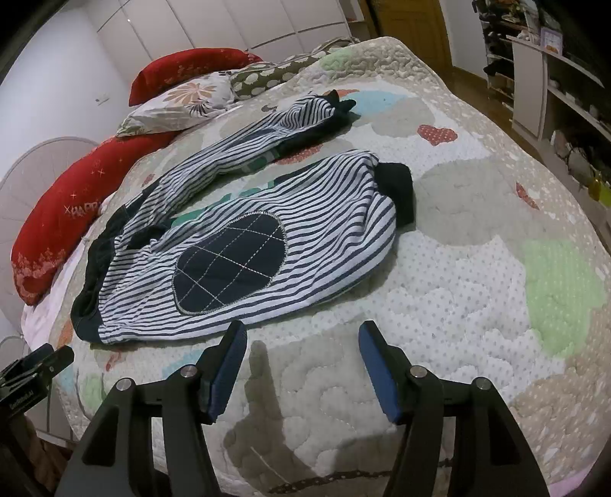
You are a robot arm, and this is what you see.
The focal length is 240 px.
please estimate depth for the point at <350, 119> The estimated depth of the point at <350, 119> from the camera is 9.7 in.
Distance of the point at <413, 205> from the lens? The distance between the lens and the point at <413, 205> is 5.9 in.
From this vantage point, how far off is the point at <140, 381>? From the viewpoint of this photo, the point at <140, 381> is 5.8 in away.
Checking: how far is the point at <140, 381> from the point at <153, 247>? The point at <140, 381> and the point at <153, 247> sit about 5.8 in from each other.
